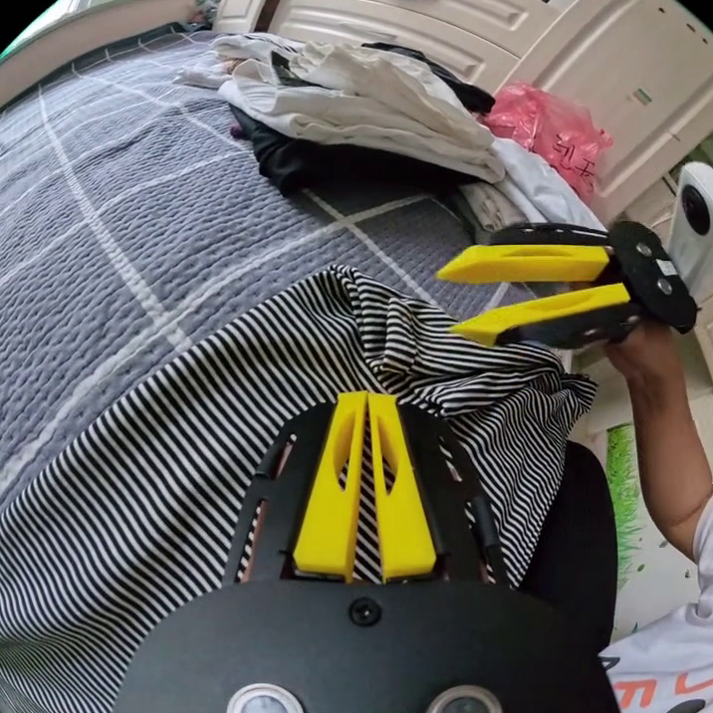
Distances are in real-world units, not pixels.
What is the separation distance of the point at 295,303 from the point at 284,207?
12.7 cm

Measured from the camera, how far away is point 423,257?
291 millimetres

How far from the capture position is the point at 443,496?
0.234ft

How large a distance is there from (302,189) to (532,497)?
37.4cm

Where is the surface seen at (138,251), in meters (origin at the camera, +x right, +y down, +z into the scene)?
(-0.171, -0.089, 0.178)

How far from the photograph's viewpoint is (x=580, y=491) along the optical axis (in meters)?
0.227

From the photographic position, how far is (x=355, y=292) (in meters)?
0.200

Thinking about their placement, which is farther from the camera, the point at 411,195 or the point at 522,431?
the point at 411,195

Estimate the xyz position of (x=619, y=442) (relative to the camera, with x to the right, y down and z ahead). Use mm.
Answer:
(1261, 360, 926)

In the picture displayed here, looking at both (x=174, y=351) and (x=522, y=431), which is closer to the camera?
(x=174, y=351)

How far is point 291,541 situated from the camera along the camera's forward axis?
0.198 ft

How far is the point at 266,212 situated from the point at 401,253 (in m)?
0.138

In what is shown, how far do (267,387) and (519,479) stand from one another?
210 mm

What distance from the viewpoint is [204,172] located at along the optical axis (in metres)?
0.240

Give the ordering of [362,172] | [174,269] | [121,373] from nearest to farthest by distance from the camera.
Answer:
1. [121,373]
2. [174,269]
3. [362,172]

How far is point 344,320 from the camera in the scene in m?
0.196

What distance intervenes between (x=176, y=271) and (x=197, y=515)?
166 mm

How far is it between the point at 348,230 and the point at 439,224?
0.478ft

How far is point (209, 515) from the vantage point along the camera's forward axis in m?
0.115

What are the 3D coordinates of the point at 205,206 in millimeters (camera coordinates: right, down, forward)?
(-136, -140, 218)

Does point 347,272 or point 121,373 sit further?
point 347,272

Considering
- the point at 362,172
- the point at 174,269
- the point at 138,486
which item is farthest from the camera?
the point at 362,172

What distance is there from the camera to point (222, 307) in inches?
7.14
